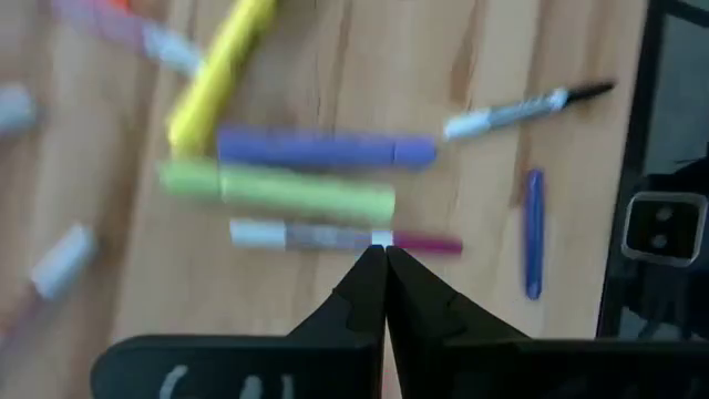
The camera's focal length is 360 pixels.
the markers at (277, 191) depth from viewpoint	18.6 centimeters
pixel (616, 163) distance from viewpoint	26.6 centimeters
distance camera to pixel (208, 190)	17.8 centimeters
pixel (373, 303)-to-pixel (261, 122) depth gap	12.7 centimeters
